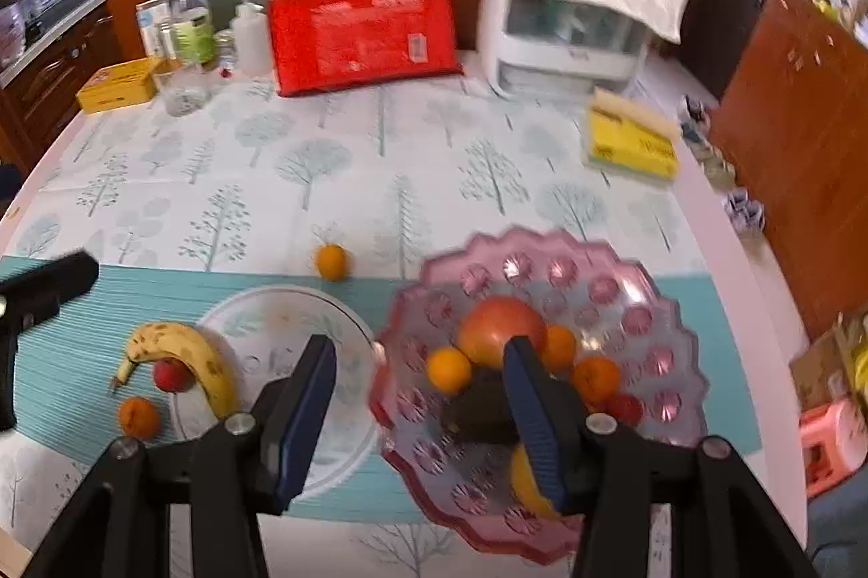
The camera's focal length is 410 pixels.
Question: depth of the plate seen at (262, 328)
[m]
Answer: It's roughly 0.358 m from the lens.

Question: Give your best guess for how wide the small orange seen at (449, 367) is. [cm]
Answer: I'd estimate 3.2 cm.

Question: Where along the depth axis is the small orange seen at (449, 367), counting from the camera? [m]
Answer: Close to 0.292 m.

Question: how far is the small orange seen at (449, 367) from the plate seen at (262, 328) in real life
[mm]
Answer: ~181 mm

